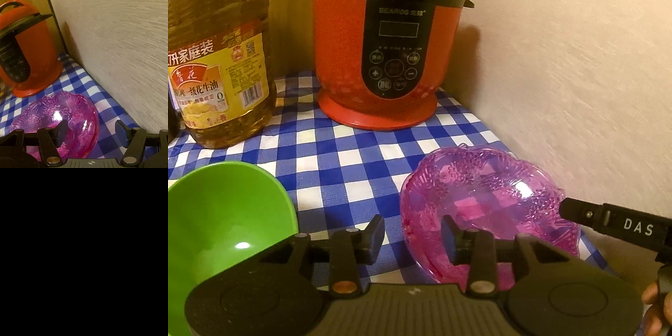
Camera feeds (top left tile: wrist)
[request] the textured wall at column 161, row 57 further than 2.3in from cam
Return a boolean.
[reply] true
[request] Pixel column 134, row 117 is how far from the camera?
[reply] roughly 8.4in
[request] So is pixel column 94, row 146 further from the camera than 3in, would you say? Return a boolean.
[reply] true
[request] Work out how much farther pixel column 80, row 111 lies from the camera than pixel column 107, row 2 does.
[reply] roughly 3.2in
